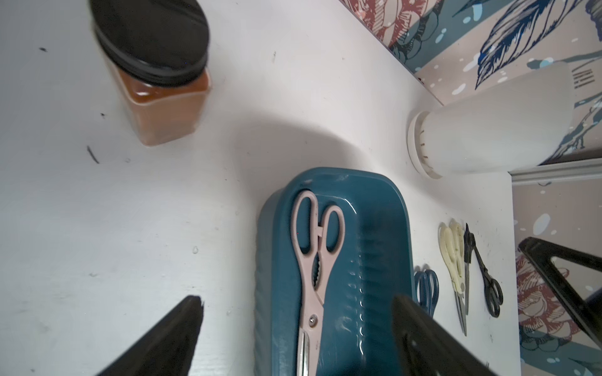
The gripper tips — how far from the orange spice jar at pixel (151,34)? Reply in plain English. About 12.3cm.
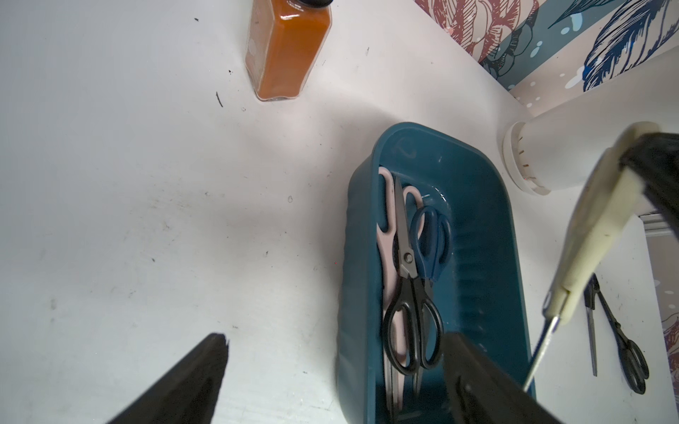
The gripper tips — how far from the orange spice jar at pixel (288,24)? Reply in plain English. About 16.9cm.
